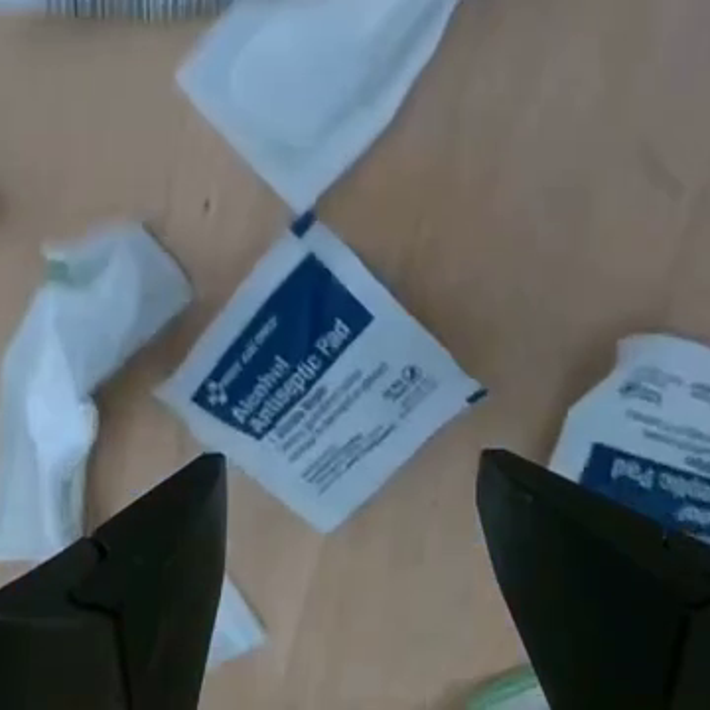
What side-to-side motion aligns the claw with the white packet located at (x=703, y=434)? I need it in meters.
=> Right: 0.070 m.
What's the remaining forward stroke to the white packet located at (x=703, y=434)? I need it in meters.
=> 0.014 m.
